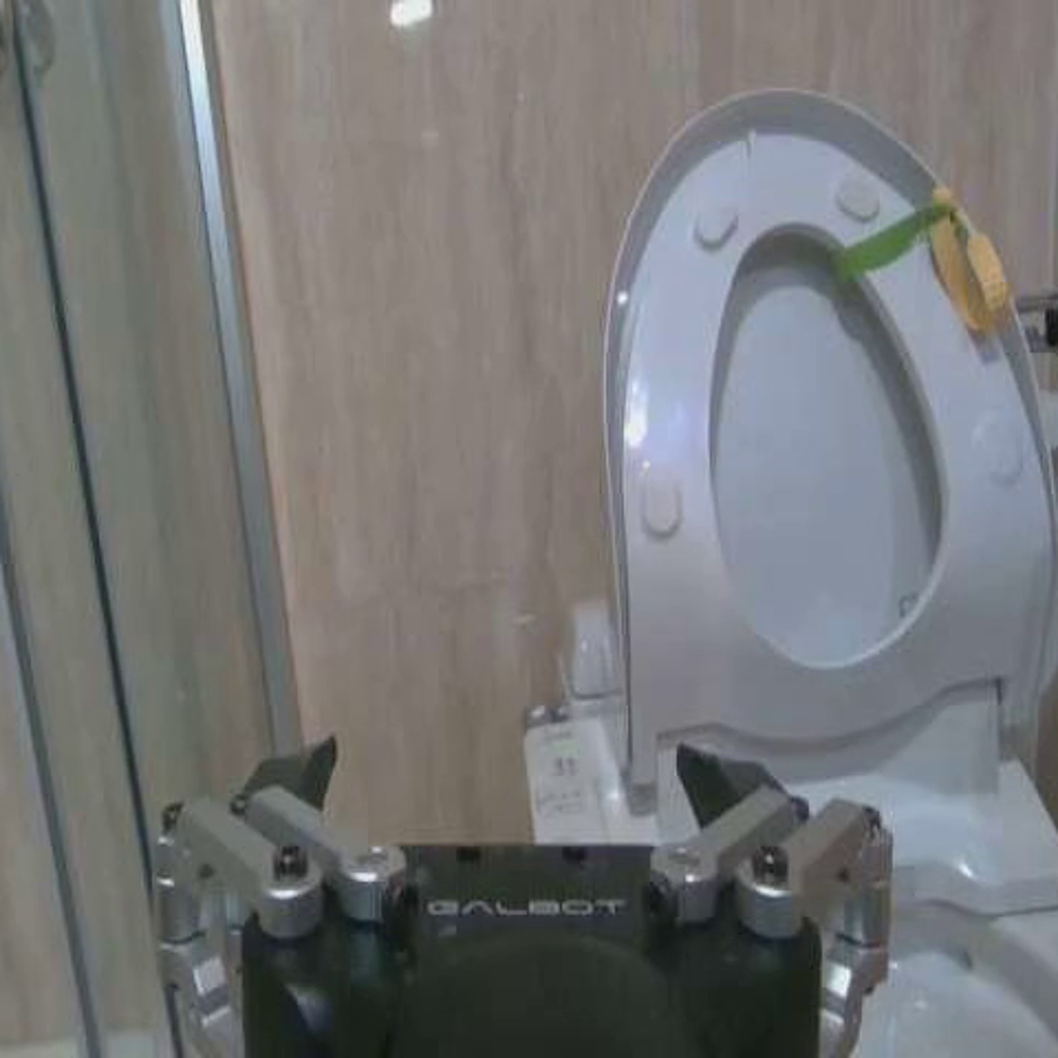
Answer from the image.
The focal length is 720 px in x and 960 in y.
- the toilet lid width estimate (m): 0.373
